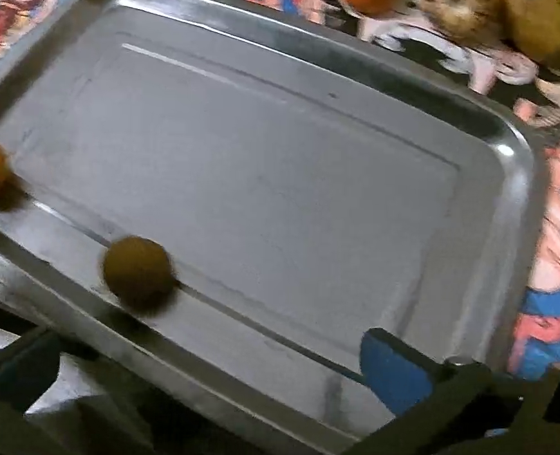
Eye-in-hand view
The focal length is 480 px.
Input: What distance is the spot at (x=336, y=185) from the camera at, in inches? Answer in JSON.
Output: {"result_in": 9.1}
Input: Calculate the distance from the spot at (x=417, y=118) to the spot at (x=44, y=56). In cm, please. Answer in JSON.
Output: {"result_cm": 22.3}
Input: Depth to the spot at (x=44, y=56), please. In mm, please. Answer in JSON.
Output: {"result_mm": 257}
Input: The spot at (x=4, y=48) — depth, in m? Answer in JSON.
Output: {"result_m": 0.270}
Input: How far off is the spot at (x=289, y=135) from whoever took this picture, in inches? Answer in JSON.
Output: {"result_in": 9.5}
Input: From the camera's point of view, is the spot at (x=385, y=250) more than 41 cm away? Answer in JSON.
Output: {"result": false}
